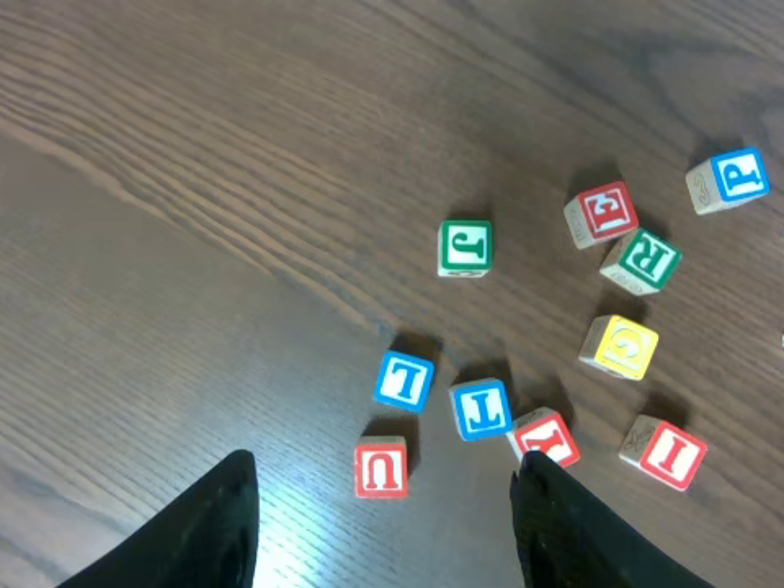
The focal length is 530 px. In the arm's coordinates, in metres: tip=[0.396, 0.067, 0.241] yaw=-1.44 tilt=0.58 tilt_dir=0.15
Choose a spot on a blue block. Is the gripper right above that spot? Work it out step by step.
Blue block: pixel (407, 373)
Going straight down, the gripper lands at: (382, 399)
Offset right in the picture ≈ 0.014 m
Offset up in the picture ≈ 0.015 m
Picture right, in the arm's axes = (cos(yaw), sin(yaw)) = (cos(-1.44), sin(-1.44)) = (0.130, -0.991)
Picture up, in the arm's axes = (-sin(yaw), cos(yaw)) = (0.991, 0.130)
Move = offset right × picture right + offset up × picture up = 0.014 × (0.130, -0.991) + 0.015 × (0.991, 0.130) = (0.017, -0.012) m
New position = tip + move = (0.396, 0.067) + (0.017, -0.012) = (0.413, 0.055) m
Distance to move = √(0.017² + (-0.012)²) = 0.021 m
Lined up (within 0.02 m)? 0.021 ≥ 0.02, so no
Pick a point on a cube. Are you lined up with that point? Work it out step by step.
Cube: pixel (618, 345)
Going straight down, the gripper lands at: (382, 399)
Offset right in the picture ≈ 0.137 m
Offset up in the picture ≈ 0.032 m
Picture right, in the arm's axes = (cos(yaw), sin(yaw)) = (cos(-1.44), sin(-1.44)) = (0.130, -0.991)
Picture up, in the arm's axes = (-sin(yaw), cos(yaw)) = (0.991, 0.130)
Move = offset right × picture right + offset up × picture up = 0.137 × (0.130, -0.991) + 0.032 × (0.991, 0.130) = (0.050, -0.132) m
New position = tip + move = (0.396, 0.067) + (0.050, -0.132) = (0.446, -0.065) m
Distance to move = √(0.050² + (-0.132)²) = 0.141 m
Lined up (within 0.02 m)? 0.141 ≥ 0.02, so no
